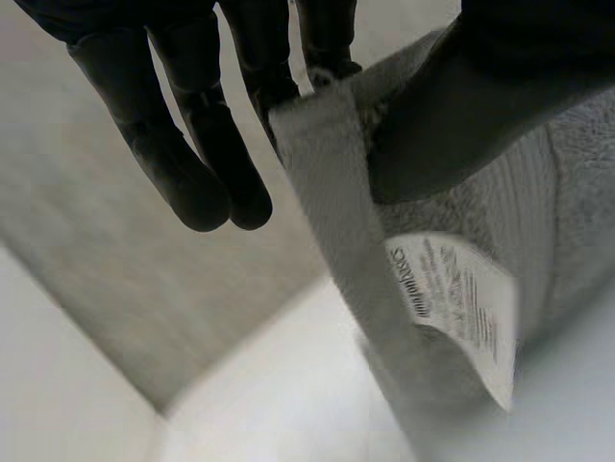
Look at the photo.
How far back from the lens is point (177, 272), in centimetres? The camera is 62.5 centimetres from point (177, 272).
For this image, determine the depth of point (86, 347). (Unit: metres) Estimated at 0.579 metres.
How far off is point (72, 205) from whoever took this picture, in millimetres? 568 millimetres.
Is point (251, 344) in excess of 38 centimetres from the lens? Yep.
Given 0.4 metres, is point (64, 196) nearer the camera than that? Nope.
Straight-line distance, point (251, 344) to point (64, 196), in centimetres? Somewhere around 35.7 centimetres.
